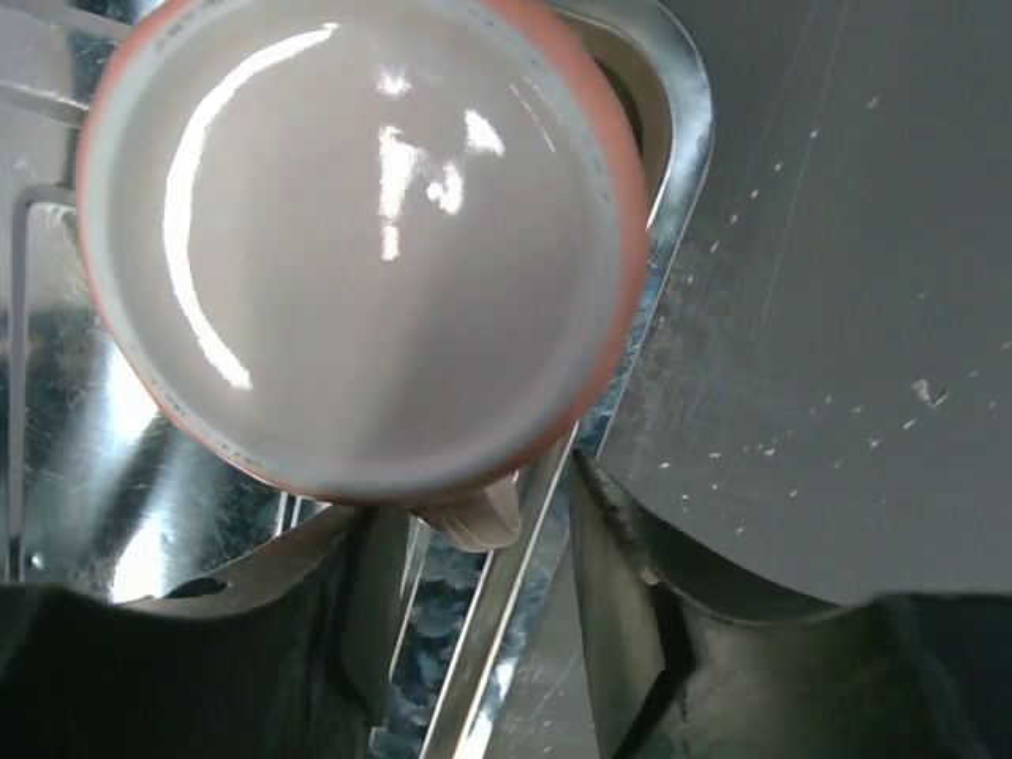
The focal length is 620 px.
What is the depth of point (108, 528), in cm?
20.0
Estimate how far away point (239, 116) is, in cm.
7.6
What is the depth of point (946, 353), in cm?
18.2
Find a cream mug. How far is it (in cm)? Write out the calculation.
Pixel: (364, 214)
Edge pixels: (84, 256), (645, 256)
Size in the image = 645 - 84 = 561 px
True size: about 7.5 cm
Distance = focal length * true size / size in the image = 620 * 7.5 / 561 = 8.3 cm
